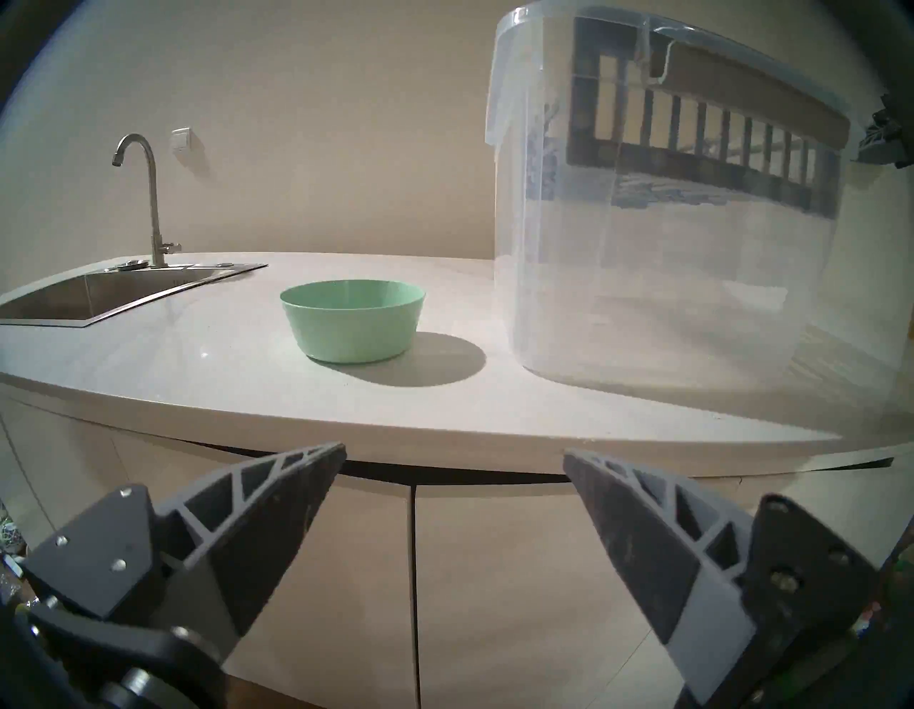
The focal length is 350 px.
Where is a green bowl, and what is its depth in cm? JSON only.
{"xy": [344, 321], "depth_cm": 23.8}
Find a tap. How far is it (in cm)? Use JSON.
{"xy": [160, 249], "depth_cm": 68.9}
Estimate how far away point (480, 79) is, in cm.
95.9
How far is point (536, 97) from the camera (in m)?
0.180
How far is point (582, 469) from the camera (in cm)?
10.2
